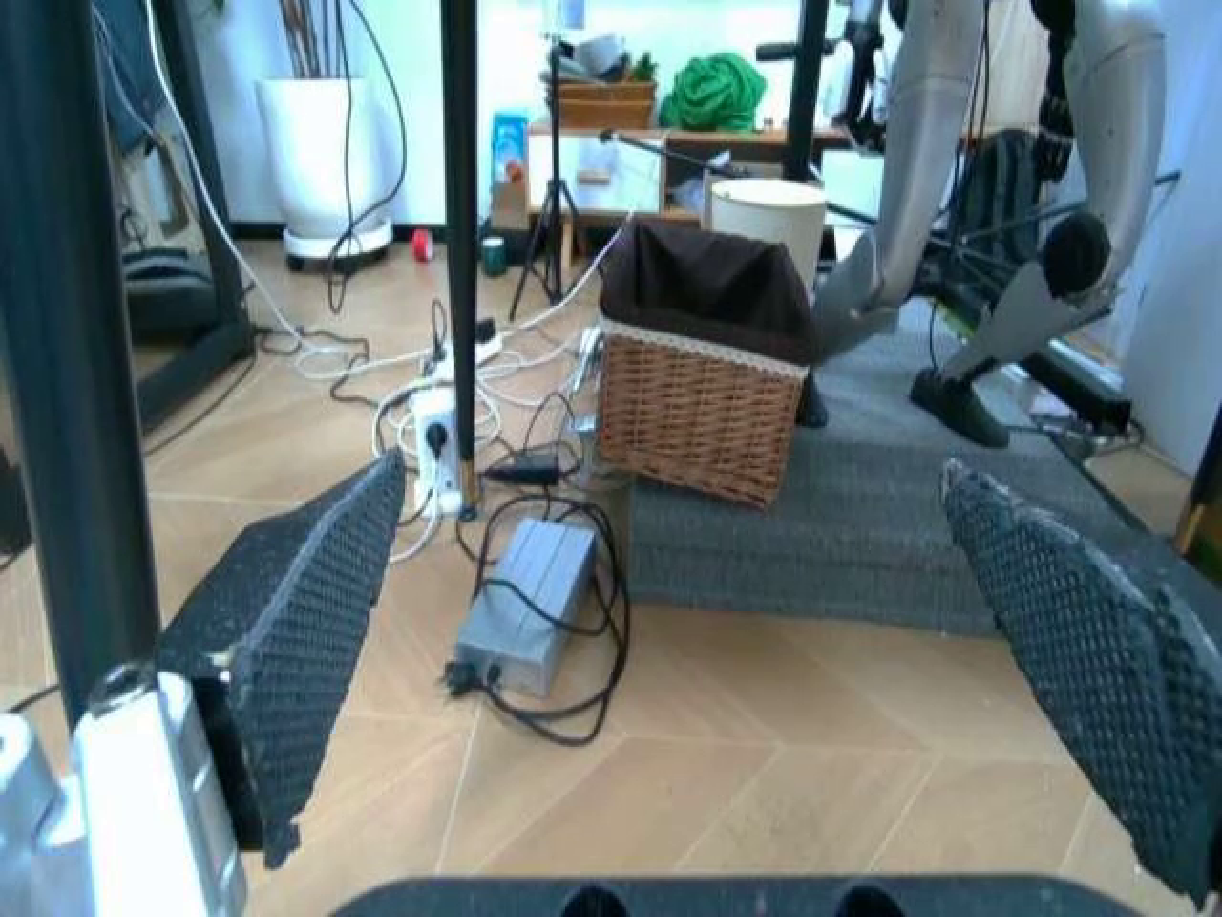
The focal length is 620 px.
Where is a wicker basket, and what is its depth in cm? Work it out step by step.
Position in the image: (697, 415)
Edge pixels: (601, 391), (788, 438)
Apparent size = √((788 − 601)² + (438 − 391)²) = 193 px
Actual size ≈ 28.7 cm
Distance from the camera = focal length × actual size / apparent size = 620 × 28.7 / 193 = 92.2 cm
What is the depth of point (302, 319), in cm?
194.1
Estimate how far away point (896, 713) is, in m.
0.835
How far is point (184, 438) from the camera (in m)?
1.373
